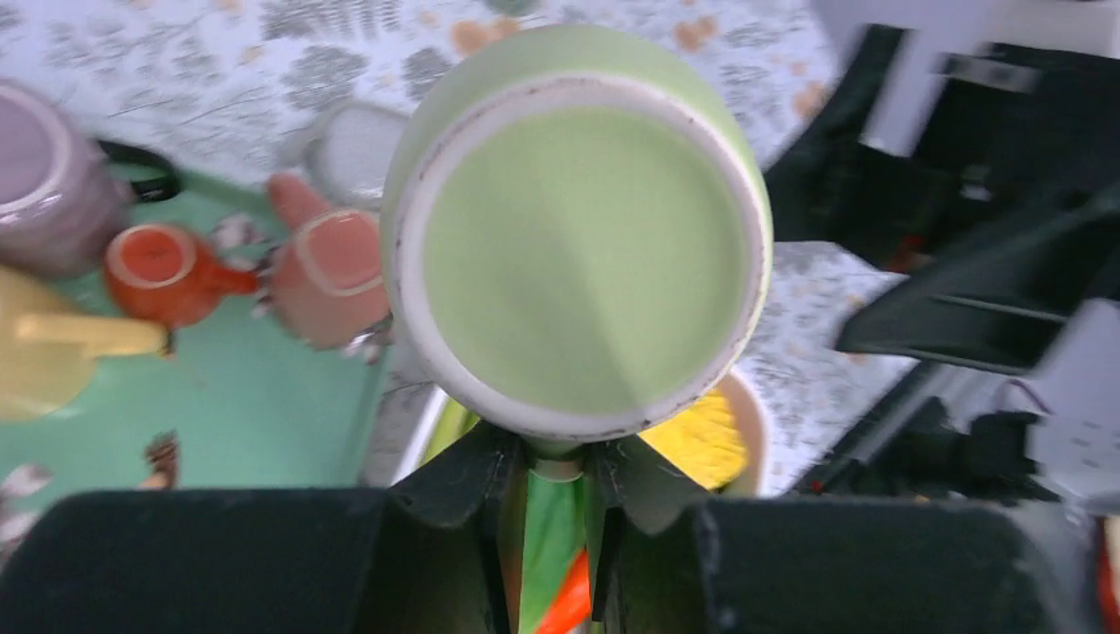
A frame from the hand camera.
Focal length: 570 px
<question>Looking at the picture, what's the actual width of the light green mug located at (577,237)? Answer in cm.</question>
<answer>5.5 centimeters</answer>
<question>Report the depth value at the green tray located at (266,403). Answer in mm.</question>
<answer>379 millimeters</answer>
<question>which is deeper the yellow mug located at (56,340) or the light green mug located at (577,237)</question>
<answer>The yellow mug</answer>
